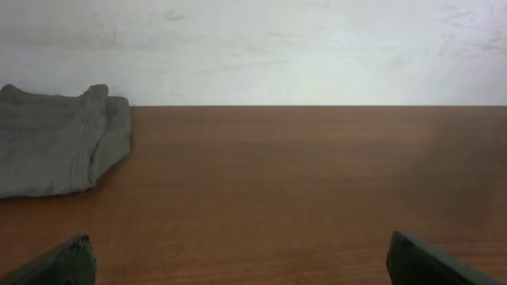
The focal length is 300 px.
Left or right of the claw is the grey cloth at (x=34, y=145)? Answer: left
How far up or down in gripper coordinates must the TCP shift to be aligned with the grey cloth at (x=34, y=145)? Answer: down 0.115 m
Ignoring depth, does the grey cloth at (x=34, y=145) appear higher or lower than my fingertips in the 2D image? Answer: higher
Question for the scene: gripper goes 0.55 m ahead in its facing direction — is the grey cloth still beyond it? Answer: nope
